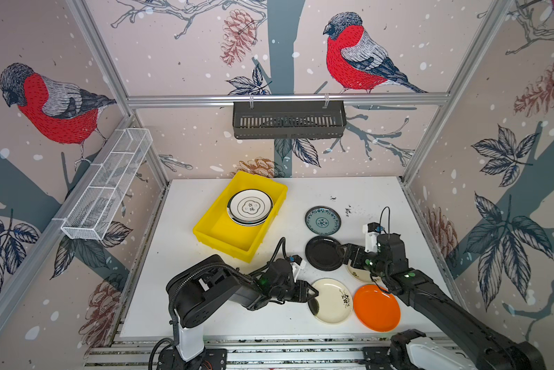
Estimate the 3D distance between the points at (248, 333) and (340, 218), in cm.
57.3
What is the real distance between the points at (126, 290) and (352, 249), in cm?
83.1
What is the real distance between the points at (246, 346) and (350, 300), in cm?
36.8
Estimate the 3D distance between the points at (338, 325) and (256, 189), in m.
0.648
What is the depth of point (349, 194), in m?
1.206
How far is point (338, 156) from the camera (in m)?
1.207
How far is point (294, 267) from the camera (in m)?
0.851
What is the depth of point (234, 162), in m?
1.231
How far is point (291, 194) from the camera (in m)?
1.193
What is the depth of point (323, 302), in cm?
85.7
